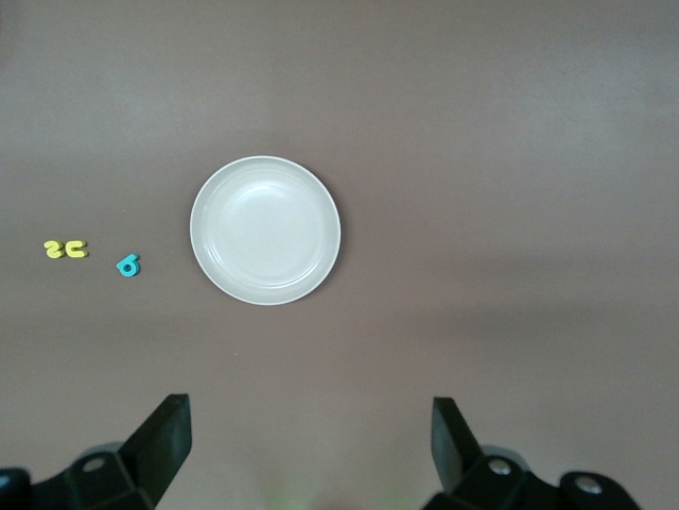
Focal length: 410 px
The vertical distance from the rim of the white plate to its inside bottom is 0.019 metres.
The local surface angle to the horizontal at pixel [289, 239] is 1 degree.
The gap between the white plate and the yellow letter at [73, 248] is 0.156 metres.
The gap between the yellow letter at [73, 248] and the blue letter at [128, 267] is 0.044 metres.
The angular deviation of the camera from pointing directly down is 12 degrees.
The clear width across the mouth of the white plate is 0.187 metres.
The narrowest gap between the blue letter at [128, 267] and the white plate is 0.088 metres.
